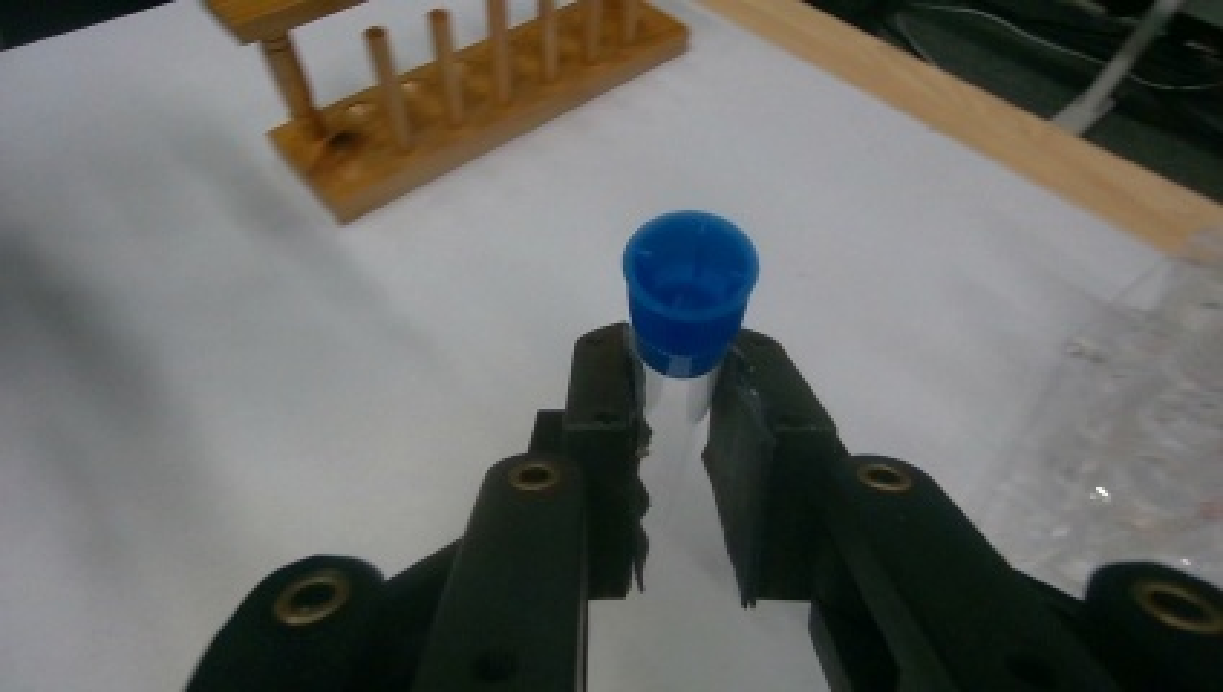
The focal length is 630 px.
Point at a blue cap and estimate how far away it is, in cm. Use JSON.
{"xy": [690, 252], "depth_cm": 7.0}
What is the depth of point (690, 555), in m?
0.22
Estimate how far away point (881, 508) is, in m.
0.07
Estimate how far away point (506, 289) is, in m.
0.28
